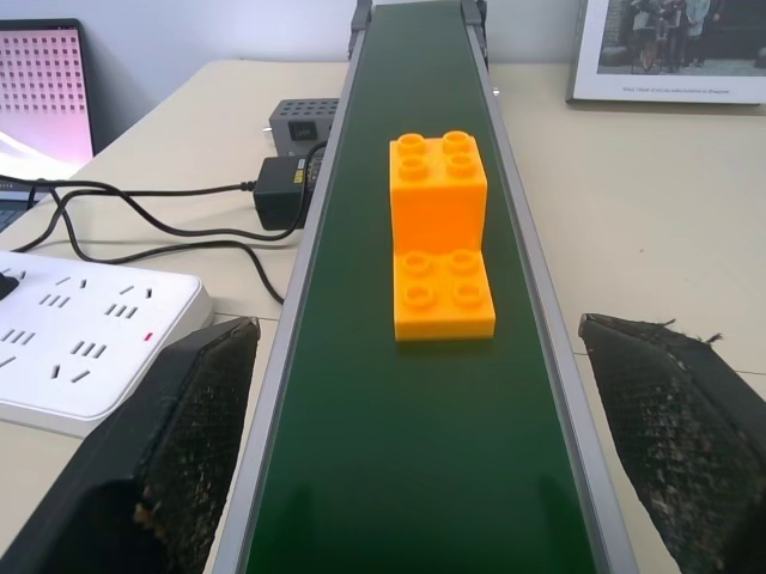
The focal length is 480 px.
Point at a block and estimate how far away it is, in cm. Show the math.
Location: (439, 238)
Edges: (436, 137), (445, 339)
Size in the image = sqrt((445 - 436)^2 + (339 - 137)^2) = 202 px
Physical size: about 6.8 cm
Distance from the camera = focal length * physical size / size in the image = 480 * 6.8 / 202 = 16.2 cm
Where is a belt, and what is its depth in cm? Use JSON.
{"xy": [420, 477], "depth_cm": 11.5}
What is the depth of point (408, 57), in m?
0.354
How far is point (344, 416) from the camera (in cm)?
12.9
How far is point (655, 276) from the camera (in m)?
0.273
